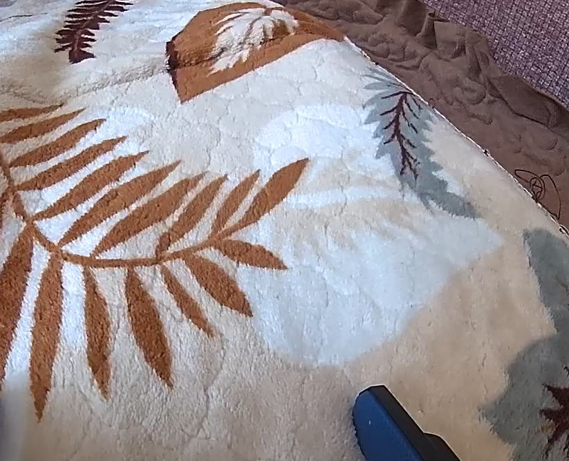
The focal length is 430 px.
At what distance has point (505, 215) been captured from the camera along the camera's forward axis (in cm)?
17.9

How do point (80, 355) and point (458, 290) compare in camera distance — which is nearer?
point (80, 355)

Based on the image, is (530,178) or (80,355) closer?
(80,355)

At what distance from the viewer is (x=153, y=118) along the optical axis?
7.50 inches

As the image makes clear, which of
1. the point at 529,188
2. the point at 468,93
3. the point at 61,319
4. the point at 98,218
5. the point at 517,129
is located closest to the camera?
the point at 61,319

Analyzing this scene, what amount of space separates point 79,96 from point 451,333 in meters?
0.203

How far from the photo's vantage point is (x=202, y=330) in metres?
0.116

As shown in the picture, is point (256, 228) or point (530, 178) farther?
point (530, 178)

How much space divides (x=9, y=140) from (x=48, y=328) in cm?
9.6

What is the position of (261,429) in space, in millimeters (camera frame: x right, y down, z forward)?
(-4, 49, 98)

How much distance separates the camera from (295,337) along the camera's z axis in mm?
120

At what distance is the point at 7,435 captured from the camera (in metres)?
0.079

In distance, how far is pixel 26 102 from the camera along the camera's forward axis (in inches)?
6.81

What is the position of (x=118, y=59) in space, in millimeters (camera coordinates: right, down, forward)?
(-95, -107, 230)

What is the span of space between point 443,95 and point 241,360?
283 millimetres

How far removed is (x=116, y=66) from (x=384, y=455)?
0.232 meters

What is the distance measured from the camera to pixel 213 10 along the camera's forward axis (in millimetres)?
297

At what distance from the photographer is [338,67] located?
24.2cm

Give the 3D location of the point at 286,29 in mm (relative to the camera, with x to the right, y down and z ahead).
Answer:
(8, -133, 261)

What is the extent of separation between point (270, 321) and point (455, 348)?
6.2cm

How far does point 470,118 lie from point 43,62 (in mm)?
291

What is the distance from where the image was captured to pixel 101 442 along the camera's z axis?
0.280ft

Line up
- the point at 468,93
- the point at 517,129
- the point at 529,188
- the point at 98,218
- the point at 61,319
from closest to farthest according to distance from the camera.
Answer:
1. the point at 61,319
2. the point at 98,218
3. the point at 529,188
4. the point at 517,129
5. the point at 468,93
